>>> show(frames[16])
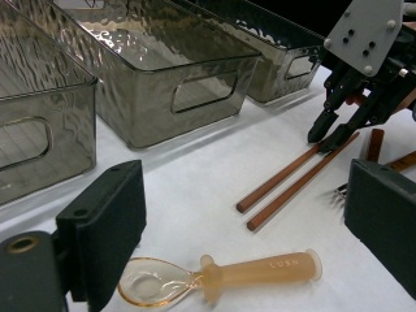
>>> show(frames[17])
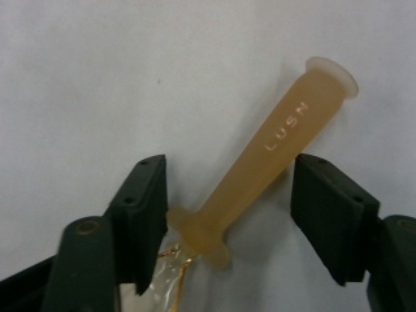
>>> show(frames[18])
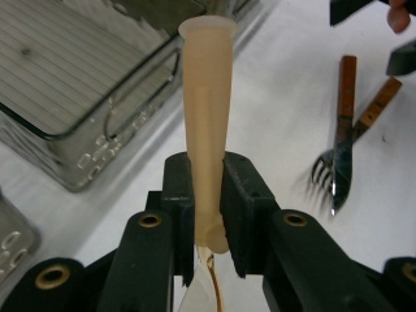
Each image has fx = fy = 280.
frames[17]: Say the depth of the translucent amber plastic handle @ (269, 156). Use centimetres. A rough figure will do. The depth is 9 cm.
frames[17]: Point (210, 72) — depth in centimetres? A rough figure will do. Its depth is about 11 cm.
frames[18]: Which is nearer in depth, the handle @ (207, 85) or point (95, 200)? I'd say the handle @ (207, 85).
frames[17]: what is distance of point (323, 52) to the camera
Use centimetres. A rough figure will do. I'd estimate 11 cm.
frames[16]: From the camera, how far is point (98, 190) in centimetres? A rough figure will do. It's about 8 cm away.
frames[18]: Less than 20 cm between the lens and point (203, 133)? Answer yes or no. Yes.
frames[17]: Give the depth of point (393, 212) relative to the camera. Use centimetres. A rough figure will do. 11 cm.
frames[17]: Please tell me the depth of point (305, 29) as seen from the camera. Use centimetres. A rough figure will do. That's 11 cm.
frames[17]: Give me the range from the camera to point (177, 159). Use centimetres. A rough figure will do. 11 cm from the camera.
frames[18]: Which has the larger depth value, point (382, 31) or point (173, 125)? Farther: point (382, 31)
